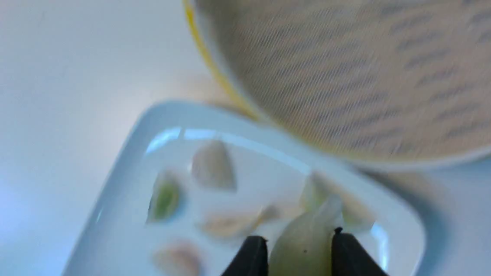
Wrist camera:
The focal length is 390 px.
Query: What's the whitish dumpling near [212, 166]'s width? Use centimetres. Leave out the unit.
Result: 3.3
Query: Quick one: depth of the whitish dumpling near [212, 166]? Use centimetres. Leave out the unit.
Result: 30.8
